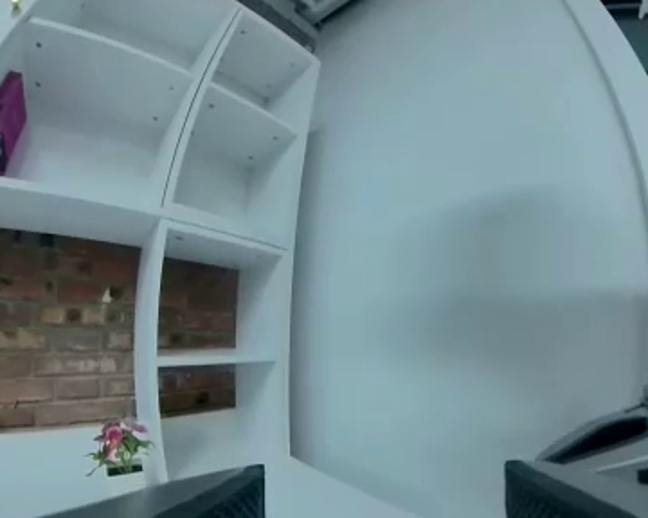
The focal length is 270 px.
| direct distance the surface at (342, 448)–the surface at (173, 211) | 29 inches |
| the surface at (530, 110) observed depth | 20 inches |
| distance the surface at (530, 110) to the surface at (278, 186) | 26 inches |
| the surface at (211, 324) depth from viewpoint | 34 inches |
